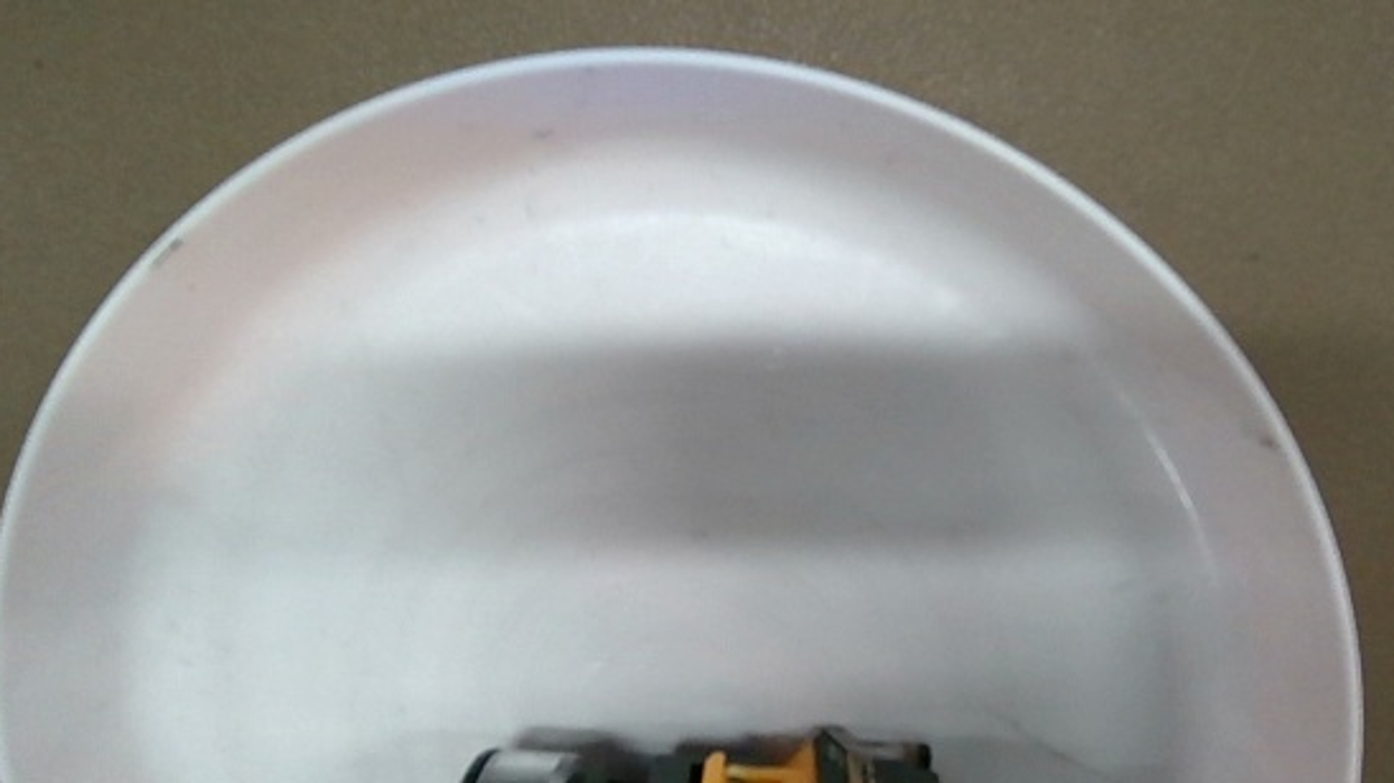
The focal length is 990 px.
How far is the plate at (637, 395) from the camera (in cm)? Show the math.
Physical size ~ 16.9 cm
Edge pixels: (1, 529), (1329, 535)
Size in pixels = sqrt((1329 - 1)**2 + (535 - 529)**2) = 1328 px
Depth = focal length * physical size / size in pixels = 990 * 16.9 / 1328 = 12.6 cm
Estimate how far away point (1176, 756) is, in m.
0.14
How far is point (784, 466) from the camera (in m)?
0.14
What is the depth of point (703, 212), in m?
0.13
